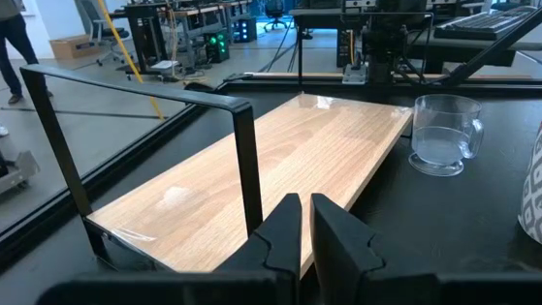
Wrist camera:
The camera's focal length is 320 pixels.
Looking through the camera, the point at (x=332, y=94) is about 0.687m away.
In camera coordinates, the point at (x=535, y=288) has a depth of 0.034m.
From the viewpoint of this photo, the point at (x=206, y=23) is 4.320m away.
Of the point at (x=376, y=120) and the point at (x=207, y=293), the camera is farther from the point at (x=376, y=120).
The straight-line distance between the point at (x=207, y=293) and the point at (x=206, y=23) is 4.725m.
